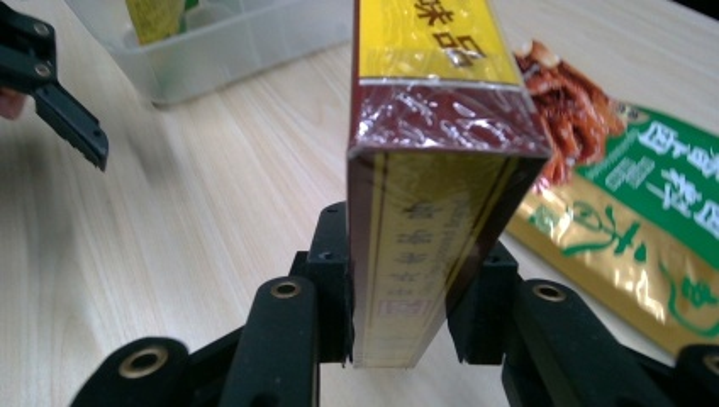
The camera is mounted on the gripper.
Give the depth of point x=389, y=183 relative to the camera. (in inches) The scene depth at point x=389, y=183 is 2 inches.
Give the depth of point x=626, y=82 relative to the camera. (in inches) The scene depth at point x=626, y=82 is 11 inches.
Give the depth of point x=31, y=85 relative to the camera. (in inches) The scene depth at point x=31, y=85 is 7 inches.
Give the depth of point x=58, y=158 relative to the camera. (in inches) The scene depth at point x=58, y=158 is 10 inches.
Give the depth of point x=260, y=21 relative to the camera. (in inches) The scene depth at point x=260, y=21 is 10 inches.
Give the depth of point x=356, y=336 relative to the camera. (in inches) The scene depth at point x=356, y=336 is 4 inches.
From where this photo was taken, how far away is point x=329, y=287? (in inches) From the look of it, point x=329, y=287 is 3 inches from the camera.
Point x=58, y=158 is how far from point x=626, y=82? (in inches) In the real scene, point x=626, y=82 and point x=58, y=158 are separated by 16 inches, point to point.
